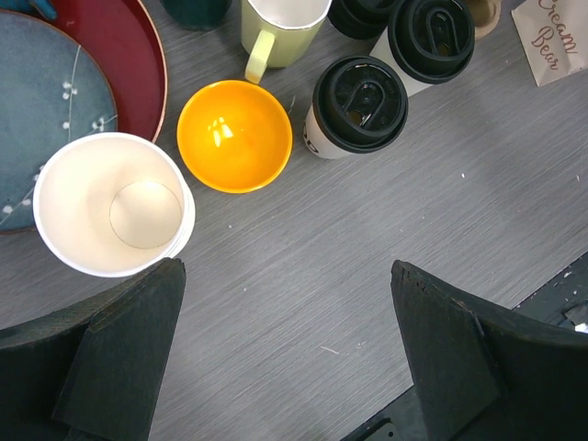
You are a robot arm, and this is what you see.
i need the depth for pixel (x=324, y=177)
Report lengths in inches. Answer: 17.0 in.
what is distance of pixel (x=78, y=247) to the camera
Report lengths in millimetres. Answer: 237 mm.
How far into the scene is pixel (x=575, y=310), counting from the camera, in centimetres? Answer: 49.7 cm.
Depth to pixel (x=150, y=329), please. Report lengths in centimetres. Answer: 11.3 cm.
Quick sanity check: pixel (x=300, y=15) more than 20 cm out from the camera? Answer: Yes.
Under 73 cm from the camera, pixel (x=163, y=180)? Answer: Yes.
